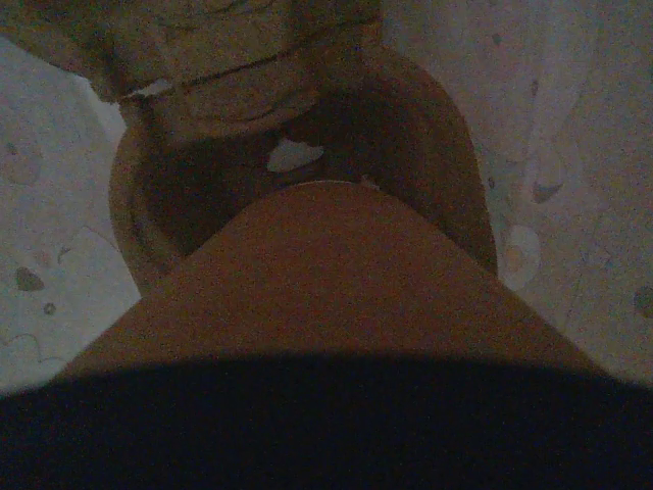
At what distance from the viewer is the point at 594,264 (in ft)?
0.57

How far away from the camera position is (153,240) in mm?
114

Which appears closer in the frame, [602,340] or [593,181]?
[593,181]

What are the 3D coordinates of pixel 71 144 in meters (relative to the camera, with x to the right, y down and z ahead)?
(-0.095, -0.038, 0.149)

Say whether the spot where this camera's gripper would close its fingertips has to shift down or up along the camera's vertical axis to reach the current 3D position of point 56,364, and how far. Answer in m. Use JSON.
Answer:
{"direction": "down", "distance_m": 0.028}

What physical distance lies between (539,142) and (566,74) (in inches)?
0.95

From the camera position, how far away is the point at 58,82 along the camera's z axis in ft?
0.45

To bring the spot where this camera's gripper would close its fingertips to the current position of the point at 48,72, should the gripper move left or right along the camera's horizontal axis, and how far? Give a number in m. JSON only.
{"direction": "left", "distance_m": 0.096}

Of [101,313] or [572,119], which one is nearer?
[572,119]

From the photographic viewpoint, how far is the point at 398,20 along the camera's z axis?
5.09 inches

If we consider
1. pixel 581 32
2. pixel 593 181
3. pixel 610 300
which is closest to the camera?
pixel 581 32

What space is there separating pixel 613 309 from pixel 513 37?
137 mm

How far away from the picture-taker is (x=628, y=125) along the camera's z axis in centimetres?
14.5

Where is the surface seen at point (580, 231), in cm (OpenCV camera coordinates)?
(10.7, -0.6, 16.7)

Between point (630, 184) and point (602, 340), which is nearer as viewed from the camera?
point (630, 184)

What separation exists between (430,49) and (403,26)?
0.01 metres

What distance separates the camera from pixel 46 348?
20.0cm

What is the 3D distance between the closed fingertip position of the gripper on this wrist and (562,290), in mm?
140

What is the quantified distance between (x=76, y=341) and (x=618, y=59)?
0.26m

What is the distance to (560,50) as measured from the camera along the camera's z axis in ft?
0.44

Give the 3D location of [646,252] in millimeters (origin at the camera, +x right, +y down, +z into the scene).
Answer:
(140, 3, 172)

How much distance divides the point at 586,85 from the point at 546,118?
1.6 centimetres

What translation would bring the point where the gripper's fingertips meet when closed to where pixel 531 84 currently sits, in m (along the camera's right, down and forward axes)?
(0.071, -0.090, 0.045)

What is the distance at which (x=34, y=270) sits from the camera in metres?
0.18

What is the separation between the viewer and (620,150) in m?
0.15

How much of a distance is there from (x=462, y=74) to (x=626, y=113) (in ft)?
0.21

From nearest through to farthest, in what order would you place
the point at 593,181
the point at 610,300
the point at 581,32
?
the point at 581,32 < the point at 593,181 < the point at 610,300
